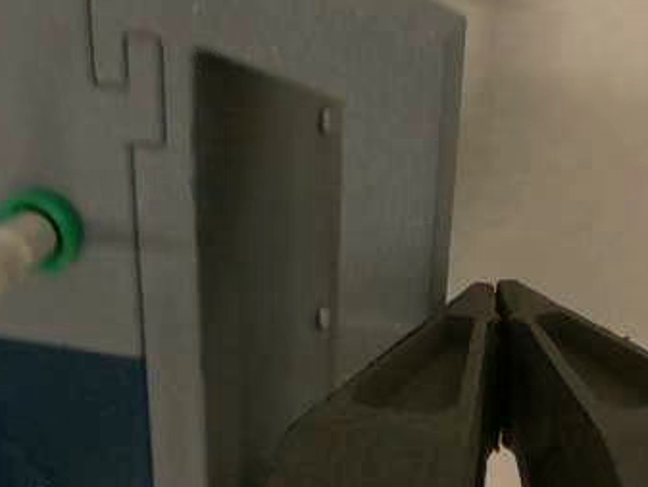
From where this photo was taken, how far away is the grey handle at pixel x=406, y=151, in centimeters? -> 12.1
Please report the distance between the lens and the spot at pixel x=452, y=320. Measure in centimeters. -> 11.6
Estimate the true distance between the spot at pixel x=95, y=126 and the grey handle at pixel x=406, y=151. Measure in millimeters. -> 50
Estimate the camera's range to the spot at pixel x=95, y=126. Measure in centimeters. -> 13.3
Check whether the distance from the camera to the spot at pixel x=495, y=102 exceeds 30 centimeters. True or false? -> False
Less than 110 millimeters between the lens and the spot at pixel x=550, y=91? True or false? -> False
